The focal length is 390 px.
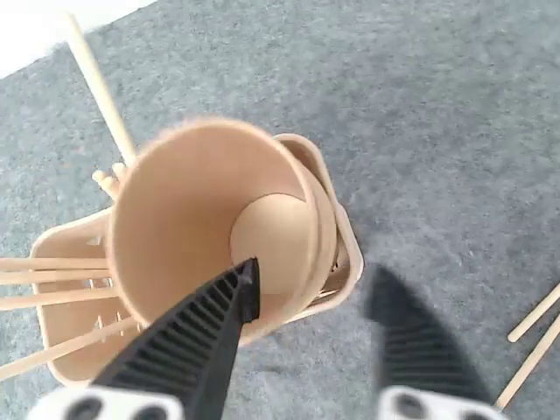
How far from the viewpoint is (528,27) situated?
31.1cm

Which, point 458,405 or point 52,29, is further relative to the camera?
point 52,29

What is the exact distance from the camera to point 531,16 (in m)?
0.312

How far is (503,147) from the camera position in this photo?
30.1 centimetres

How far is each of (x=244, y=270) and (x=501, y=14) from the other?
0.321 metres

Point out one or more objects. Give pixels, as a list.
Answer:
- top cup [185, 227]

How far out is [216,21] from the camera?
1.271 ft

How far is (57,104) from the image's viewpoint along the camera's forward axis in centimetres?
43.1

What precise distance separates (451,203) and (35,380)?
1.332ft

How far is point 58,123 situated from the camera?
0.428 m

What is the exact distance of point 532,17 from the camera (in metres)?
0.311

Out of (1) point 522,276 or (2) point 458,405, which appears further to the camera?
(1) point 522,276

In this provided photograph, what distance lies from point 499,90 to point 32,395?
488 millimetres

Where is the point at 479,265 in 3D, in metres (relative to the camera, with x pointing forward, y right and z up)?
(0.292, 0.140, -0.041)

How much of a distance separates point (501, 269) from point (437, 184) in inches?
3.03

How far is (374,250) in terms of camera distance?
31.3cm

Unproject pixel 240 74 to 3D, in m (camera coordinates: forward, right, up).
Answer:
(0.370, -0.045, 0.127)

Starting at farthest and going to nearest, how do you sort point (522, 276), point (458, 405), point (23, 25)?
point (23, 25), point (522, 276), point (458, 405)
